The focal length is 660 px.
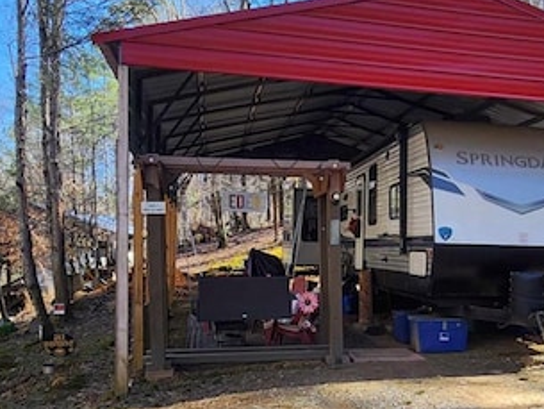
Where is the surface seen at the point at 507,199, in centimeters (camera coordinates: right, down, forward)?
(289, -8, 781)

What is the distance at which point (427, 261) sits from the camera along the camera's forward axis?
7.76 m

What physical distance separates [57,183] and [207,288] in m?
6.55

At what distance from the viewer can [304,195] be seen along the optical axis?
12.8 meters

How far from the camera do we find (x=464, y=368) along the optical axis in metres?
7.24

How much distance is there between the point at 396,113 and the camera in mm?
11058

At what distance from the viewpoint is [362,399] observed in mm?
6004

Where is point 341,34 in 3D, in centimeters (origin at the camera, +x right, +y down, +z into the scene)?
(74, -173, 699)

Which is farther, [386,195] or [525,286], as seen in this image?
[386,195]

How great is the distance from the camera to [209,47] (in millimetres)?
6779

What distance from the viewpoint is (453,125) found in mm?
8244

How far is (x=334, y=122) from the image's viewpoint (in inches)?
522

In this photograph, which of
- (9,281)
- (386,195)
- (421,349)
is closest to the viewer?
(421,349)

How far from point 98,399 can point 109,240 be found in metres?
22.5

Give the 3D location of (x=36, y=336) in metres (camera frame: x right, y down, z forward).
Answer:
(-4.48, 2.60, 13.53)

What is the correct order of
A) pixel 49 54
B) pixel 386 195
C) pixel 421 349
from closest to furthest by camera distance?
pixel 421 349, pixel 386 195, pixel 49 54

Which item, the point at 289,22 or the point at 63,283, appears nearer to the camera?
the point at 289,22

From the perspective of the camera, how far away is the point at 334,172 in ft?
25.6

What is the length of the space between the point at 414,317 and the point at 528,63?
11.7 feet

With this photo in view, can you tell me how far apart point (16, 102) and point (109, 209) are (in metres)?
31.8

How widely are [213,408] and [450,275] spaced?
3.32 metres

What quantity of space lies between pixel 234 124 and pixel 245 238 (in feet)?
62.2

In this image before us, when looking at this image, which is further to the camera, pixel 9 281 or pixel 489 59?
pixel 9 281
